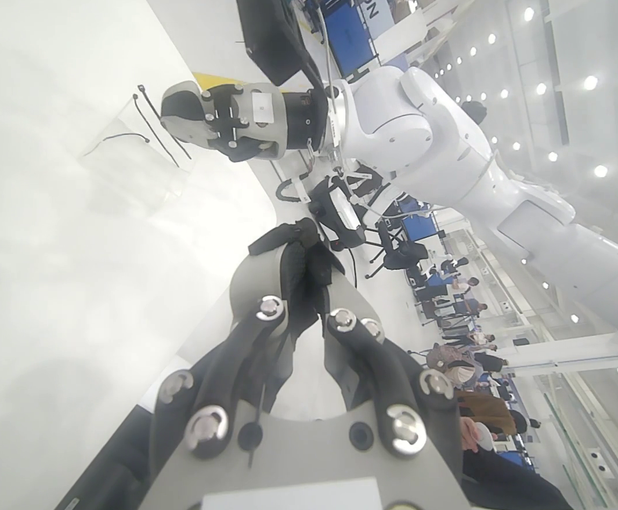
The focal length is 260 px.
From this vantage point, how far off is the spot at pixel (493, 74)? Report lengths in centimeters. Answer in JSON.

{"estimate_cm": 514.3}

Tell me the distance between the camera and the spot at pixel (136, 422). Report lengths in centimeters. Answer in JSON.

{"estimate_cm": 24.0}

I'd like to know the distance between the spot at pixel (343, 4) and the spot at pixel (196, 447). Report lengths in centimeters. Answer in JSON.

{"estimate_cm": 616.2}

